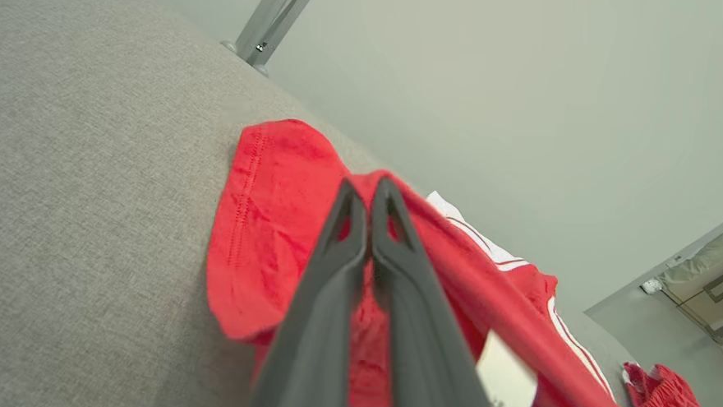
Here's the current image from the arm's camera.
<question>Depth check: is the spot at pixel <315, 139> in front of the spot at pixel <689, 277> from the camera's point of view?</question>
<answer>Yes</answer>
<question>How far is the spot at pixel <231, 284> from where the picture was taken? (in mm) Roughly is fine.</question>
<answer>215</answer>
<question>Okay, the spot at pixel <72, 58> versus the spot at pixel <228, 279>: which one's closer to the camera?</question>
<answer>spot at pixel <228, 279></answer>
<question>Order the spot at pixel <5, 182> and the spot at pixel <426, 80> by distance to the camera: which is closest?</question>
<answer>spot at pixel <5, 182></answer>
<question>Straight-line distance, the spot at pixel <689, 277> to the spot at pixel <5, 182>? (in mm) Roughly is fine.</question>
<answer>3576</answer>
